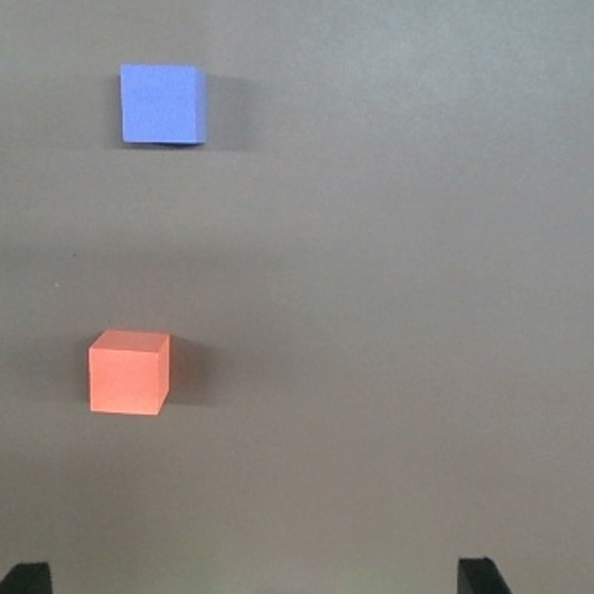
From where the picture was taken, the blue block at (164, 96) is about 55.1 centimeters away.
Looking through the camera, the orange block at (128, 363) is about 61.2 centimeters away.
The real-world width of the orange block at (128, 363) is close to 6.9 centimeters.
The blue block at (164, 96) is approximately 6.7 centimeters in width.
